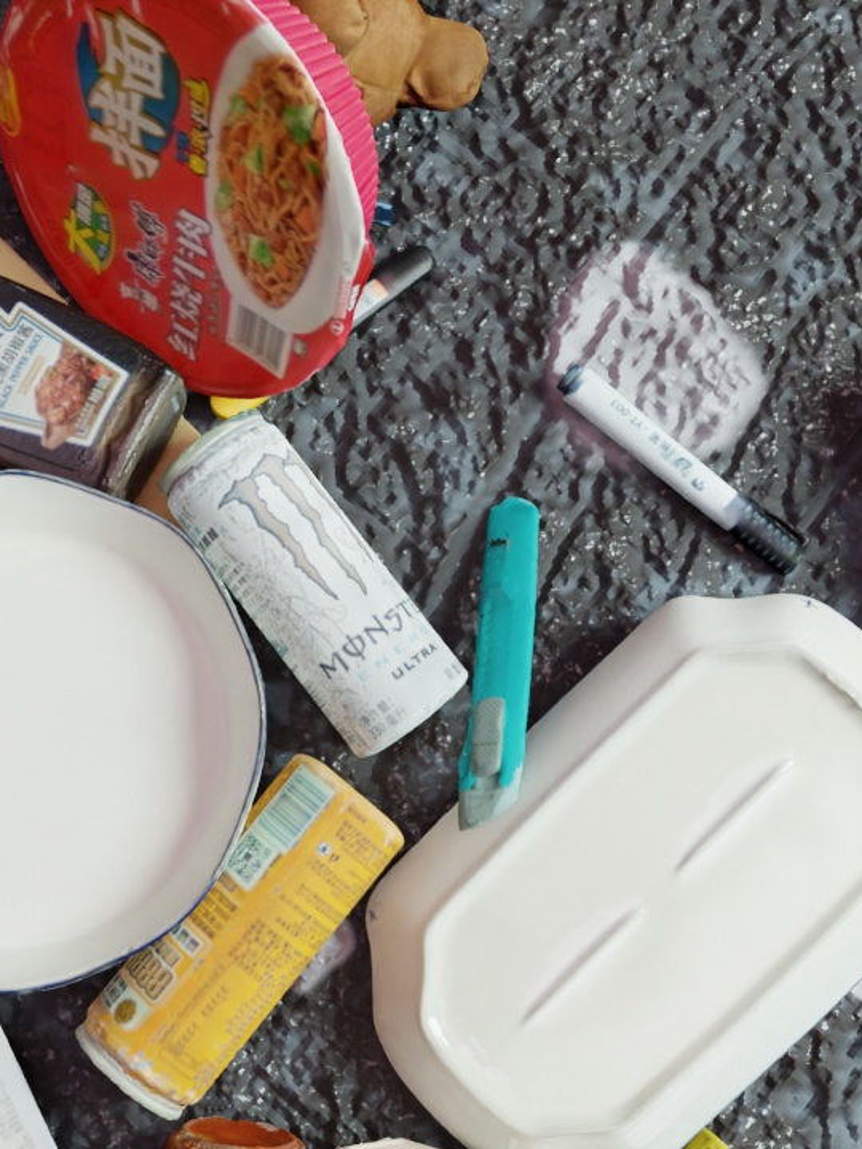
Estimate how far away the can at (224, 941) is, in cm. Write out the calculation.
Opposite edges: (355, 789), (116, 1085)
True size ~ 15.5 cm
Size in pixels = sqrt((355 - 116)**2 + (1085 - 789)**2) = 380 px
Focal length ~ 1460 px
Distance = focal length * true size / size in pixels = 1460 * 15.5 / 380 = 59.6 cm
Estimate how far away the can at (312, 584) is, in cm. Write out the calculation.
Opposite edges: (200, 437), (419, 725)
True size ~ 15.2 cm
Size in pixels = sqrt((419 - 200)**2 + (725 - 437)**2) = 362 px
Distance = focal length * true size / size in pixels = 1460 * 15.2 / 362 = 61.3 cm
